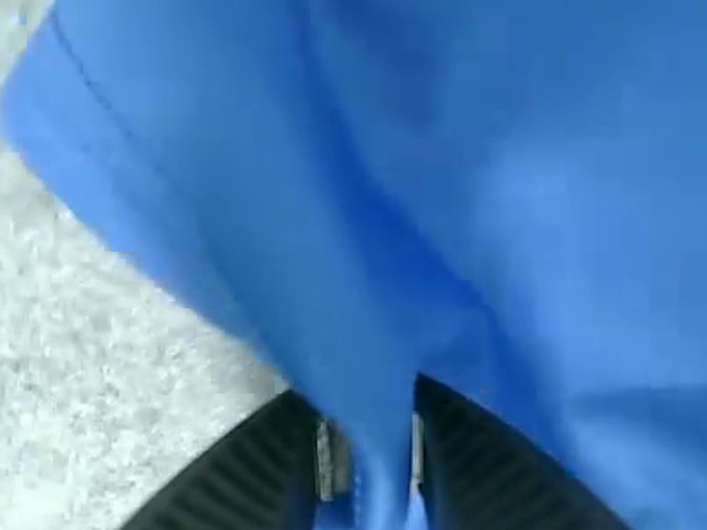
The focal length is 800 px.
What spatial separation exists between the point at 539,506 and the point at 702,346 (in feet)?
0.286

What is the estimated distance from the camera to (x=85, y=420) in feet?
0.640

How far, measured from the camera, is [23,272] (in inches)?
6.77

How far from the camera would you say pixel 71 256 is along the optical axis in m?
0.170

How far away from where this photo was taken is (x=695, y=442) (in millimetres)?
174

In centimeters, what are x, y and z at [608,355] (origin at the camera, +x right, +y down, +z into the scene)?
(5.4, 1.9, 16.7)

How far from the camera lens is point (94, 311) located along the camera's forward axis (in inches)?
6.98

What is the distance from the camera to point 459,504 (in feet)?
0.335

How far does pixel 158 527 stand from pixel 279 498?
15mm

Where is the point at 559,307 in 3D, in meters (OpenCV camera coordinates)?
(0.042, 0.009, 0.162)

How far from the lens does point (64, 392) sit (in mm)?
190

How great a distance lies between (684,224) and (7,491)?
17.2cm

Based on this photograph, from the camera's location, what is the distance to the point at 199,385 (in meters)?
0.189

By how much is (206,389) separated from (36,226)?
52 mm

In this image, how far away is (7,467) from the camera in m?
0.203

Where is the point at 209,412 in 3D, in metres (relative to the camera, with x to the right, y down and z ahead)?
(-0.034, 0.035, 0.194)

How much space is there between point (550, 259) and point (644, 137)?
2.9 centimetres

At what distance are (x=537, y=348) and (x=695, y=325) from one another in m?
0.034
